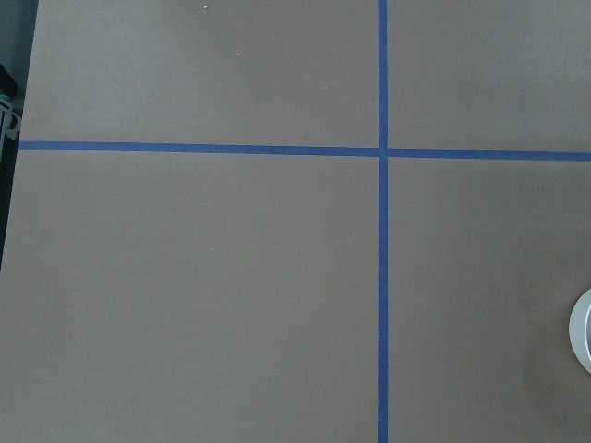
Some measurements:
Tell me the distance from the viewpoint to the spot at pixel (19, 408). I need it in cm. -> 42.2
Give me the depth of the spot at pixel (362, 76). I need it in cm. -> 47.1
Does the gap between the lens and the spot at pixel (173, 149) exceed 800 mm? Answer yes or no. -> No
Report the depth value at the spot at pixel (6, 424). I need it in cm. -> 42.0
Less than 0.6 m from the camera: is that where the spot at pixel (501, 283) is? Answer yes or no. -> Yes
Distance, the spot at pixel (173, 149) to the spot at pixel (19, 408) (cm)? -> 30.0
